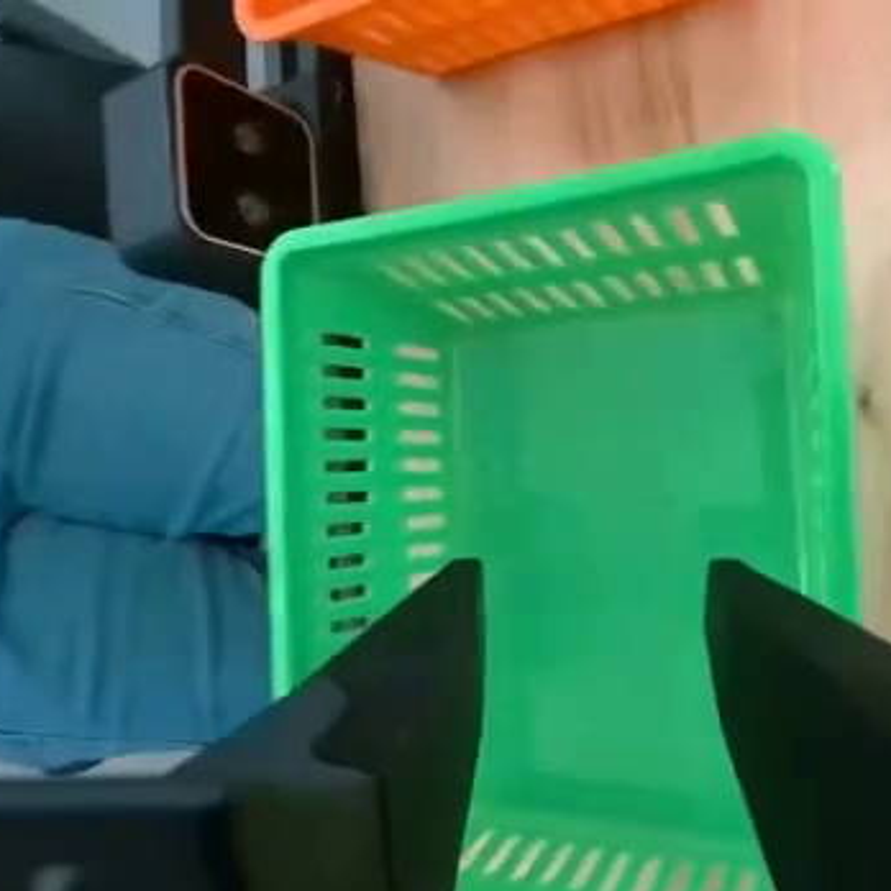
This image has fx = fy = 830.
Is the separation between the green basket at pixel column 574, row 408 and the tool tip below 0.06 m? (yes/no) No
